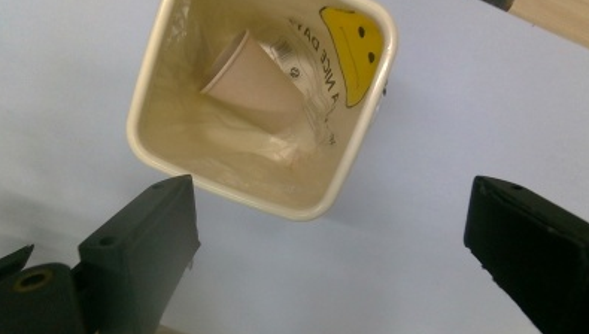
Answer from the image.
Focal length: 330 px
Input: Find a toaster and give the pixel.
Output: There isn't a toaster in this view.
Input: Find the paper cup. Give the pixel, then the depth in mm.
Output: [248, 81], 284 millimeters
